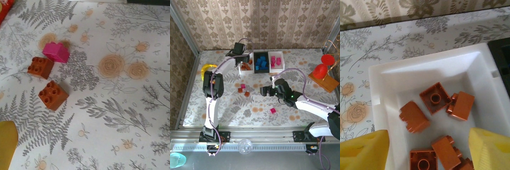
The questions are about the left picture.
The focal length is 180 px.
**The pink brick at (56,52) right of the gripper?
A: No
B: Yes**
A

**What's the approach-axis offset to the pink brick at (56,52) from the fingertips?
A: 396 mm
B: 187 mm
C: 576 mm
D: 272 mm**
B

